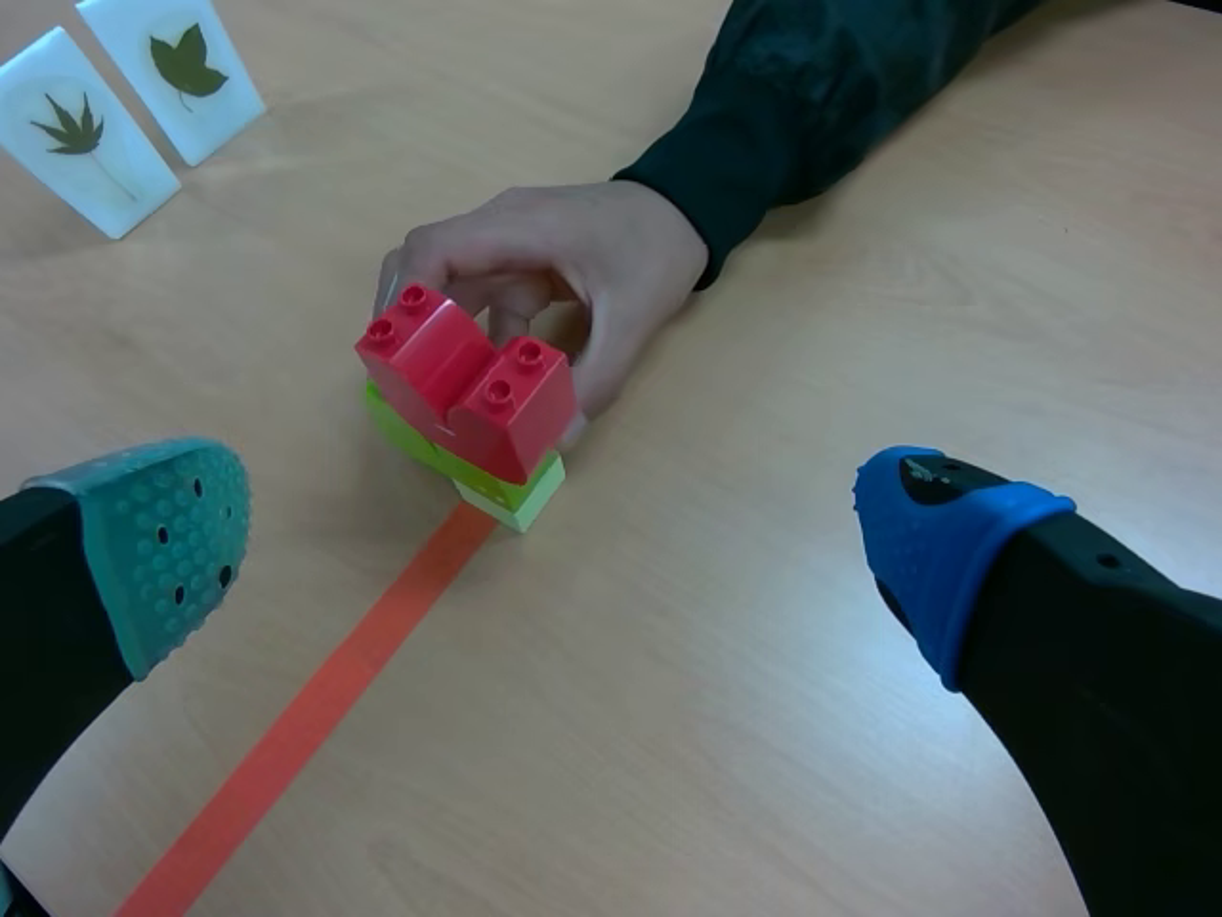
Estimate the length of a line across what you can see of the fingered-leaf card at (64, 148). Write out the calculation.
Real span: about 5.6 cm
Edge pixels: (32, 173), (122, 105)
Apparent span = sqrt((122 - 32)^2 + (173 - 105)^2) = 113 px
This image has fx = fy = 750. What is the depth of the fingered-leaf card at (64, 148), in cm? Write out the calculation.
Depth = focal length * real span / apparent span = 750 * 5.6 / 113 = 37.2 cm
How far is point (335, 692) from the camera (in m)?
0.29
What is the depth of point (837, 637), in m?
0.29
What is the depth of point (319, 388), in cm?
36.1
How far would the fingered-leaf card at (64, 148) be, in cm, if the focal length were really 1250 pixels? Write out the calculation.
Depth = focal length * real span / apparent span = 1250 * 5.6 / 113 = 61.9 cm
